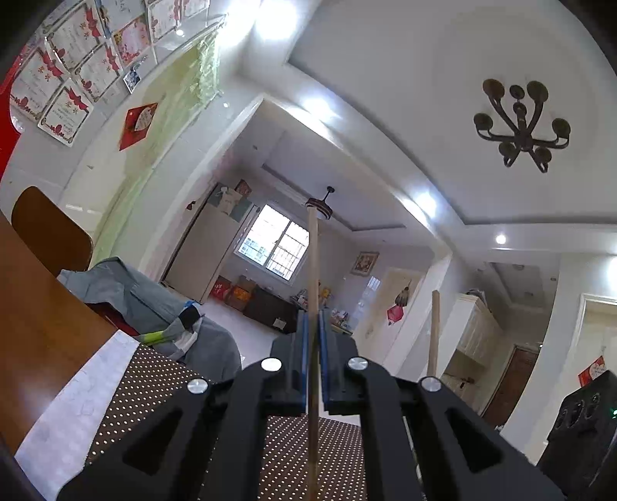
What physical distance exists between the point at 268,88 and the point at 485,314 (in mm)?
4020

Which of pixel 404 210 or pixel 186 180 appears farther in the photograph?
pixel 404 210

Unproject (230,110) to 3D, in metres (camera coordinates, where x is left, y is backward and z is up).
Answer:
(0.754, -1.825, 1.382)

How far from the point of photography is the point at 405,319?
290.2 centimetres

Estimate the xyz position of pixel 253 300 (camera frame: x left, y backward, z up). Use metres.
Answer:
(1.032, -4.181, -0.789)

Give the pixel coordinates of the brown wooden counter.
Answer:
(42, 327)

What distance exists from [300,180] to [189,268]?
233.3 centimetres

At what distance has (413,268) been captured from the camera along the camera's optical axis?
3.357 metres

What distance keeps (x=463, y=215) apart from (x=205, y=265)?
136.35 inches

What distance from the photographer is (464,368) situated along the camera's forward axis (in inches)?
105.24

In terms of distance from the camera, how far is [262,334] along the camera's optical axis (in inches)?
140.43

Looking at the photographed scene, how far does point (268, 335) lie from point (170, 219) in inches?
102.65

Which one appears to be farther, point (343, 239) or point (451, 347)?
point (343, 239)

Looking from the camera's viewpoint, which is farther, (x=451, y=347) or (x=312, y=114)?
(x=451, y=347)

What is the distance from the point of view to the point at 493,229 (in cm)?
203.1

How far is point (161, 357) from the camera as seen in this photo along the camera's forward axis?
14.52 inches

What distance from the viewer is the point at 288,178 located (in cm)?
414.3

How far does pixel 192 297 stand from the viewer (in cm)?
315.8
